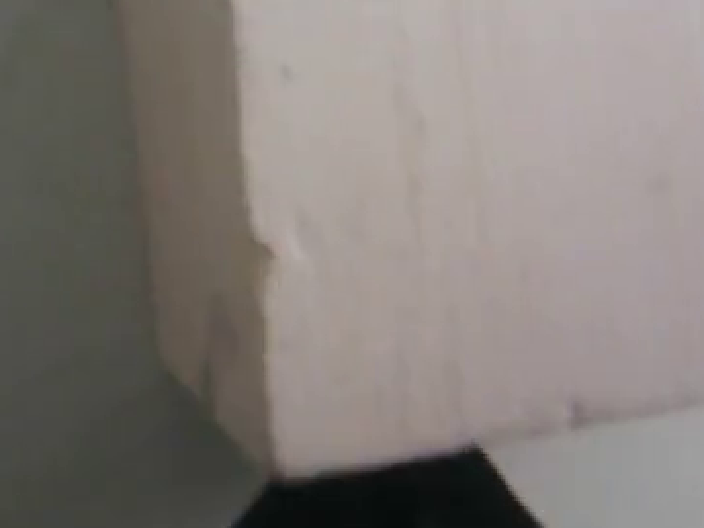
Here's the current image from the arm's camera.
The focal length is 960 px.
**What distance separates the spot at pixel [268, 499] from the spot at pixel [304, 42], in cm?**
4

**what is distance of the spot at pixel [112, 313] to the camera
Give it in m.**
0.15

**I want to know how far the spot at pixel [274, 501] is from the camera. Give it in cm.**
9

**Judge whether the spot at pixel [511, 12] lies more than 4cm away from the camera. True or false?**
True.

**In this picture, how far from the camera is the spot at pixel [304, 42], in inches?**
3

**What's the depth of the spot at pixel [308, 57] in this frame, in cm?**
7

